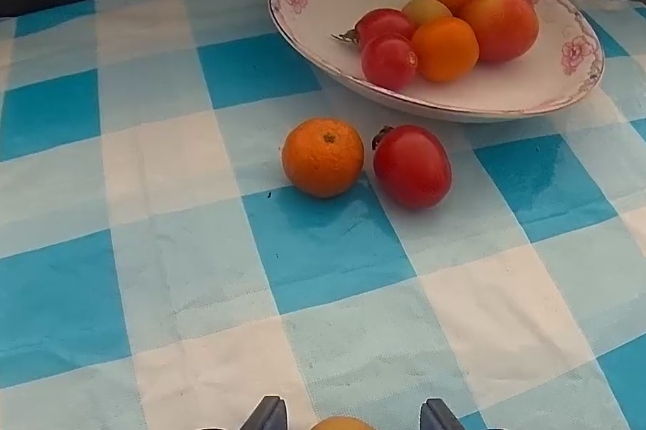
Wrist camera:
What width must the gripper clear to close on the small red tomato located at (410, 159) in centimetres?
3.1 centimetres
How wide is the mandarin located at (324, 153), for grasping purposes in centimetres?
3.3 centimetres
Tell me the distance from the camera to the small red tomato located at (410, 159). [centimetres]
20.1 centimetres
